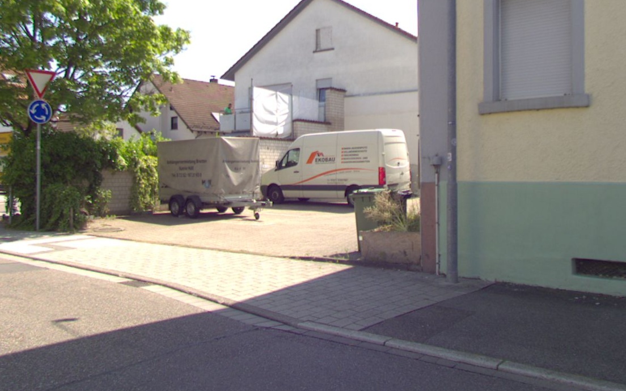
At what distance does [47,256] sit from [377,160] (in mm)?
11131

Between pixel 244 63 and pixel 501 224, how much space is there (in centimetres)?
2545

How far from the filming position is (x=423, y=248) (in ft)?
26.8

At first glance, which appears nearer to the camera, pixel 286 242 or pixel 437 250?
pixel 437 250

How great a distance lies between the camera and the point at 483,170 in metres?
7.38

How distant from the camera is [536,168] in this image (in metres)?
6.98

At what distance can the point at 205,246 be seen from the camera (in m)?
11.4

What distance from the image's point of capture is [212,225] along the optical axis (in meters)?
15.6

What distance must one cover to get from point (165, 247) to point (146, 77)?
274 inches

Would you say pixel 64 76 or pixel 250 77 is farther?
pixel 250 77

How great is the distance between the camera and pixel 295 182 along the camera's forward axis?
68.3 feet

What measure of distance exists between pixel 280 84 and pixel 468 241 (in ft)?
76.5

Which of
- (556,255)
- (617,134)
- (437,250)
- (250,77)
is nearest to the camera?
(617,134)

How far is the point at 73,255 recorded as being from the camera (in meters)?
10.5

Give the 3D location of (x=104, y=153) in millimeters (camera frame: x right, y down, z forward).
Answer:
(-6304, -1225, 16830)

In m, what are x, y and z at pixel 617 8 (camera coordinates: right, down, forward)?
(3.40, -2.03, 6.34)

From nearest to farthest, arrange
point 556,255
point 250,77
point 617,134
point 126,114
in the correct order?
1. point 617,134
2. point 556,255
3. point 126,114
4. point 250,77

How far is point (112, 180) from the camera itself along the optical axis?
17346mm

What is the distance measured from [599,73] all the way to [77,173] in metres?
14.0

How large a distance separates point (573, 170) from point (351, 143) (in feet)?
42.1

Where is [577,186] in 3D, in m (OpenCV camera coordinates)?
(3.04, -0.11, 6.66)

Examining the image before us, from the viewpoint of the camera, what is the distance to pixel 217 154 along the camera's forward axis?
16.1 metres

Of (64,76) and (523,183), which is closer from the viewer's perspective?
(523,183)
